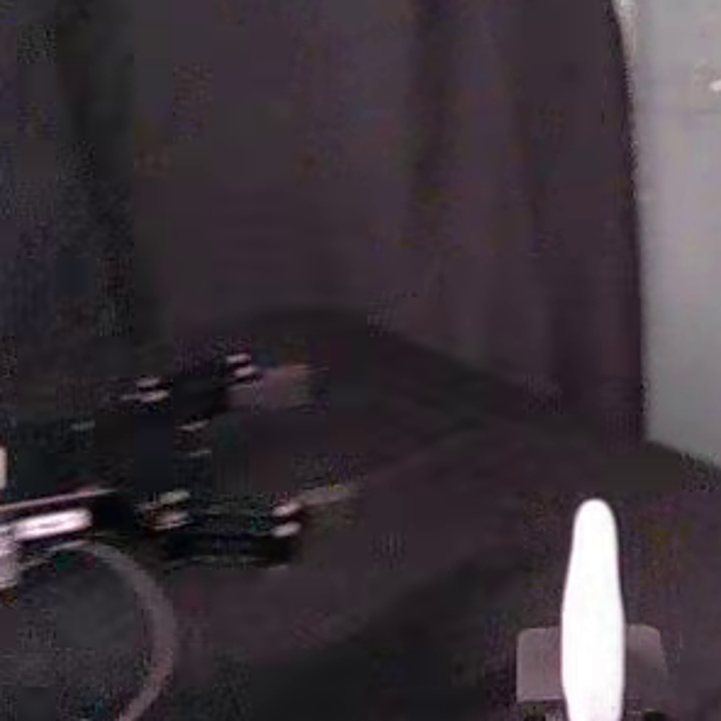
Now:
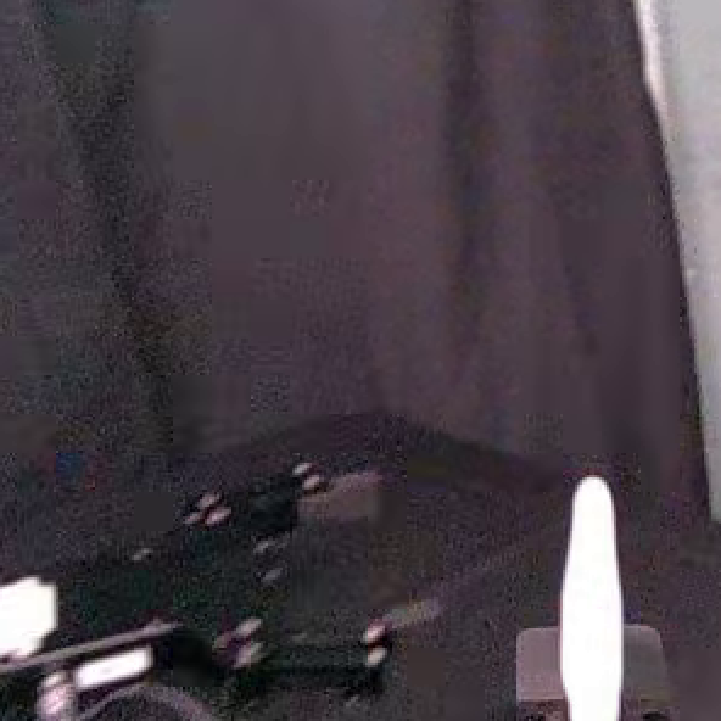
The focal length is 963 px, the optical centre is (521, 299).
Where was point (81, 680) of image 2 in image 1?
[21, 532]
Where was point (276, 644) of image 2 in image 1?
[200, 512]
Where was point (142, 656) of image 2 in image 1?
[79, 515]
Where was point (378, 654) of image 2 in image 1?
[292, 527]
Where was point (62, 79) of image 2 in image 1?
out of view
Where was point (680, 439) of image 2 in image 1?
[620, 354]
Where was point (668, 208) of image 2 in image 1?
[627, 130]
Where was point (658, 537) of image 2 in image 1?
[575, 443]
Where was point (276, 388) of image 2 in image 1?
[234, 277]
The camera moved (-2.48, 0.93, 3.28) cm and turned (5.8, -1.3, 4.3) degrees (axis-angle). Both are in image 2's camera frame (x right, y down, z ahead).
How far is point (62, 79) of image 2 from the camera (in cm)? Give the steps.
Match in image 1: out of view, so can't triangulate
Estimated depth ≈ 70.9 cm
